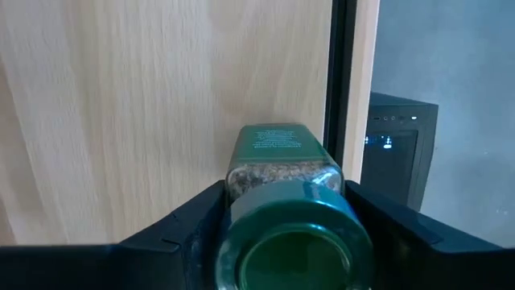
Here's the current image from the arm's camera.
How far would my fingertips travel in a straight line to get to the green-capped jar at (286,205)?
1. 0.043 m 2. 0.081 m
1. 0.043 m
